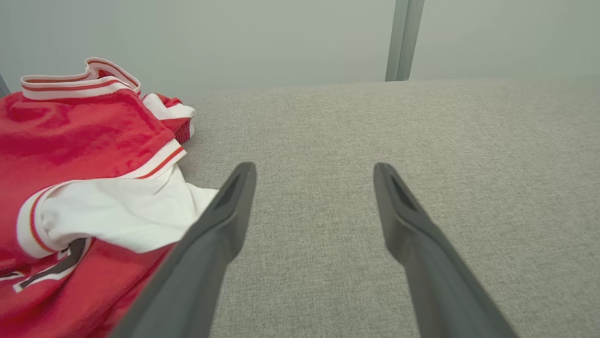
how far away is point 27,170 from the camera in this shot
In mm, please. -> Somewhere near 216 millimeters.
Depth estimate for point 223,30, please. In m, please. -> Estimated at 0.611 meters.
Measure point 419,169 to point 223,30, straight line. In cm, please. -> I get 52.7 centimeters.
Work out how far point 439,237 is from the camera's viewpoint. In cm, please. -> Maybe 7.8 centimeters.
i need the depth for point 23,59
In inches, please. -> About 22.9 inches from the camera.
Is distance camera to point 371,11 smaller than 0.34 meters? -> No
